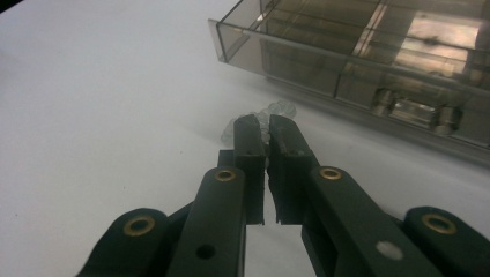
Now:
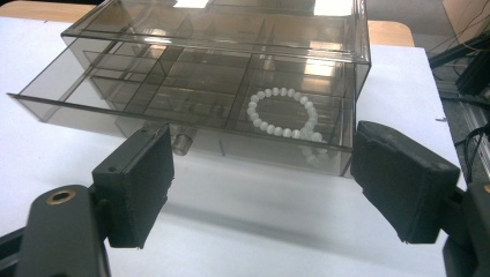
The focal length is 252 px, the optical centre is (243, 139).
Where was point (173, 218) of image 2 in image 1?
hidden
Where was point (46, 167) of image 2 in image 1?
[188, 114]
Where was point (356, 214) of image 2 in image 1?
out of view
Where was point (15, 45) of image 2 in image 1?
out of view
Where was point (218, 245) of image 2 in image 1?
hidden
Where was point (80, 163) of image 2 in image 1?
[223, 116]
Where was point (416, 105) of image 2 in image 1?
out of view
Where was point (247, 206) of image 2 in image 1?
hidden
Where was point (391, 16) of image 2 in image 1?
out of view
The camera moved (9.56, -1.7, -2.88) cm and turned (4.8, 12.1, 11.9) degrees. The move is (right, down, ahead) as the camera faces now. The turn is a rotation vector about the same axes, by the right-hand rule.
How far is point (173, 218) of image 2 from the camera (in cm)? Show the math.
Same point in image 1: hidden, so can't triangulate
Depth: about 21.1 cm
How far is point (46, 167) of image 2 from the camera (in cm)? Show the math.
Same point in image 1: (188, 114)
Lens distortion: small
Corrected for the turn = (188, 114) rotated by (-4.8, -12.1, -11.9) degrees = (127, 153)
Disparity in x = 127 - 46 = 81 px
Pixels from centre = 127 - 243 = -116 px
Depth = (focal length * move right - pixels from centre * move ahead) / disparity = (252 * 9.56 - (-116) * (-2.88)) / 81 = (2409.12 - 334.08) / 81 = 2075.04 / 81 = 25.6 cm
